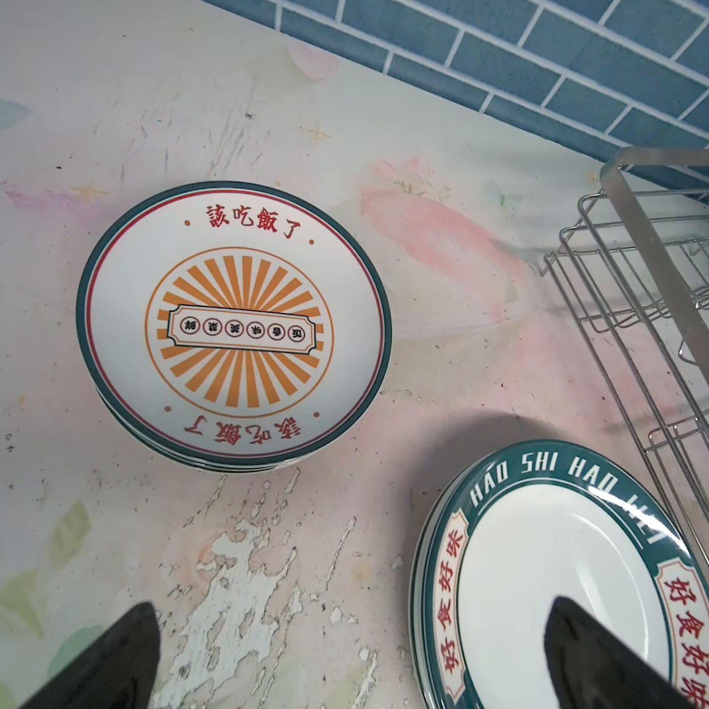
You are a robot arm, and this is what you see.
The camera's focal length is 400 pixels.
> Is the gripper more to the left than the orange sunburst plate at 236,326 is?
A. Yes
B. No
B. No
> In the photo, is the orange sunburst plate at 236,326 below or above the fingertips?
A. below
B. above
B. above
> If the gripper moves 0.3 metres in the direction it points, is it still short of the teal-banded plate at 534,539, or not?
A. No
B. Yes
A. No
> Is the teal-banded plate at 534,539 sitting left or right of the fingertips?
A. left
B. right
B. right
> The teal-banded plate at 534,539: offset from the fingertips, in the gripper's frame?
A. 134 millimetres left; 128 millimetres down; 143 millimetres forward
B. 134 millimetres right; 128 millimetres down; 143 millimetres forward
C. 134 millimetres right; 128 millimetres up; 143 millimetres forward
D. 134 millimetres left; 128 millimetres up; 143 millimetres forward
B. 134 millimetres right; 128 millimetres down; 143 millimetres forward
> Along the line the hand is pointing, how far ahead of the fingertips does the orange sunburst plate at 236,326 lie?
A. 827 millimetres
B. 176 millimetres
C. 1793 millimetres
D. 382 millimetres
B. 176 millimetres
